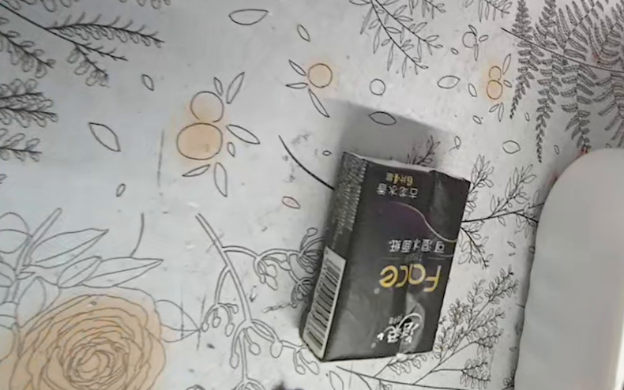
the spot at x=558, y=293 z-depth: 22.3 centimeters
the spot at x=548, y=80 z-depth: 22.6 centimeters
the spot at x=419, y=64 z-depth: 19.9 centimeters
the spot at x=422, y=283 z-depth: 19.5 centimeters
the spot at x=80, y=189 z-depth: 17.0 centimeters
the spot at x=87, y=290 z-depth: 17.8 centimeters
